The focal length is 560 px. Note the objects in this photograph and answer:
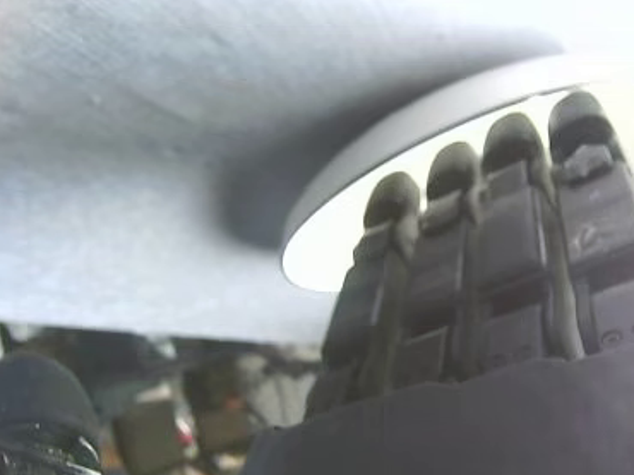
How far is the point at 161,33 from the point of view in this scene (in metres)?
0.160

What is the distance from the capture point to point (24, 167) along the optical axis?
7.73 inches

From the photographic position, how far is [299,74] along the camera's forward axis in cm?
18.9

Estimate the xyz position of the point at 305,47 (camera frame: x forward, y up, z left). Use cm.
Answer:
(17.9, 5.7, 0.3)

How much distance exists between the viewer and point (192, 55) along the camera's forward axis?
171mm

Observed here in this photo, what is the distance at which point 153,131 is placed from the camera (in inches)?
7.77

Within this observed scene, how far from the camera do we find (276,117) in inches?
8.17

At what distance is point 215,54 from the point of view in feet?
0.565

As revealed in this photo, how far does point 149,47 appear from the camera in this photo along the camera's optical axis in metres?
0.163

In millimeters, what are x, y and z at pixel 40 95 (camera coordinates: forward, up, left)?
(169, 38, 74)

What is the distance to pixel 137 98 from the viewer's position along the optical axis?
0.180 meters
